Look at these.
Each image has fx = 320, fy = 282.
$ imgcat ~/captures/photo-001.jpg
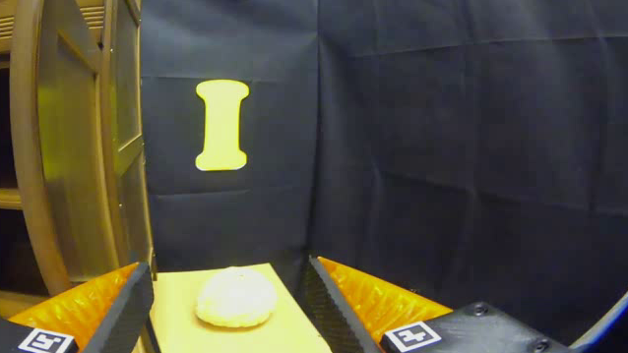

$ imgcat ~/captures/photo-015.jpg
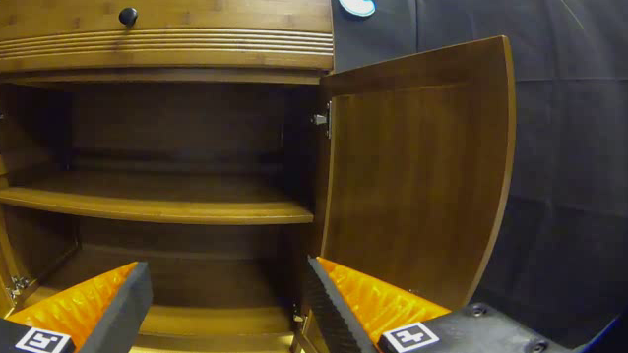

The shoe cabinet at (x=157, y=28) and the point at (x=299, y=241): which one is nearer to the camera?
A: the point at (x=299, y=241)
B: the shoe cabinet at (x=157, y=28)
B
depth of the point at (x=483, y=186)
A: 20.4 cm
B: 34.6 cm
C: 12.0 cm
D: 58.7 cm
A
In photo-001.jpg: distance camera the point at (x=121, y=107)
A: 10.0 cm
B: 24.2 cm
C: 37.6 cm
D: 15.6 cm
C
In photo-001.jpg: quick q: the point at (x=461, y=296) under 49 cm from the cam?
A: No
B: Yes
A
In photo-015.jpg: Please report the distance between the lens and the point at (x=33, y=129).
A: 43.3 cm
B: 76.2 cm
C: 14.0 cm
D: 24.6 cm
A
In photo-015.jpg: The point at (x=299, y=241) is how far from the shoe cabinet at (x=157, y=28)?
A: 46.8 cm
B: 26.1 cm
A
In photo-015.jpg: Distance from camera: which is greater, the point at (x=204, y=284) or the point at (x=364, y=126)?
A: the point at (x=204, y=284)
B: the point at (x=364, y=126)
A
